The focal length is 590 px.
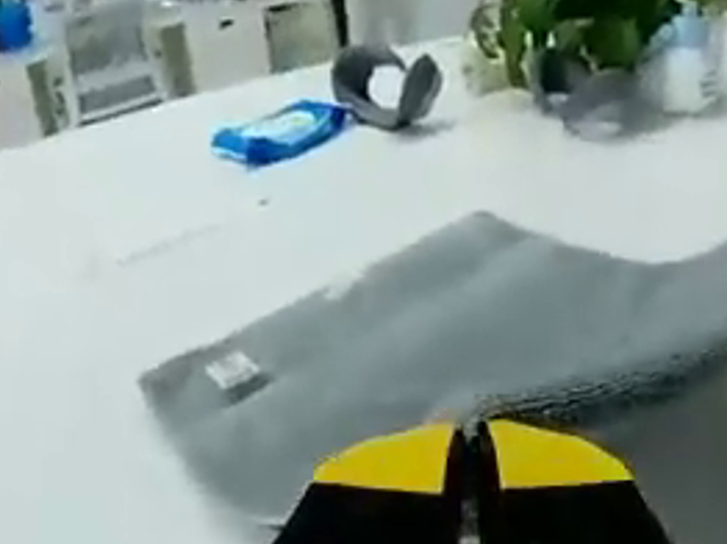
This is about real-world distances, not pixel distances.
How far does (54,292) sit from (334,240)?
286mm

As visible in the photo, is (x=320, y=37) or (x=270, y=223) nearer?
(x=270, y=223)

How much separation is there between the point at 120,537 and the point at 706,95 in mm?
831

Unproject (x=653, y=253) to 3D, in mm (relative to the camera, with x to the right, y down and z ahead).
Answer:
(238, -9, 447)

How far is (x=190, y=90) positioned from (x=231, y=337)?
2.59 m

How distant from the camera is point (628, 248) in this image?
463 mm

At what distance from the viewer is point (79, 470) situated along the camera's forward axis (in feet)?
1.09

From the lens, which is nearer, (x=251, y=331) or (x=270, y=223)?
(x=251, y=331)

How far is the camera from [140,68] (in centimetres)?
254.3

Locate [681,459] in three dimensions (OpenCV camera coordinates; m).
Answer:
(0.165, 0.111, 0.278)

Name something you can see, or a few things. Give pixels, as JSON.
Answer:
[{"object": "single grey towel", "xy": [486, 317]}]

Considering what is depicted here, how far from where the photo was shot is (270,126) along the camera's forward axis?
2.588 ft

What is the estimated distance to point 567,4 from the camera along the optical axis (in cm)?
70.7

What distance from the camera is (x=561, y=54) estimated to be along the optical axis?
0.75m

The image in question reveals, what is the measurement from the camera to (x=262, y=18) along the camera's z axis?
271.3cm

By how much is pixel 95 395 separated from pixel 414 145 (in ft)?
1.65

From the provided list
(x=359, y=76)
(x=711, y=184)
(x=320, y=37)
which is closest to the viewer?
(x=711, y=184)

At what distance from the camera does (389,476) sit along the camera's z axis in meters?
0.10
